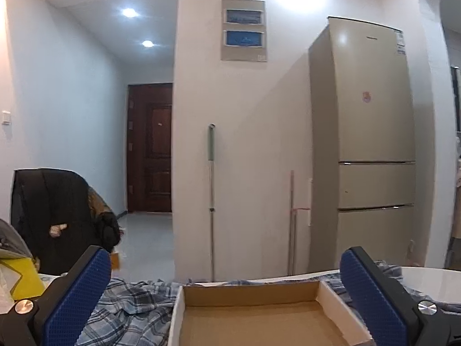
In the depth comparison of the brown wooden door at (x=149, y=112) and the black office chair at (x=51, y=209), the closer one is the black office chair.
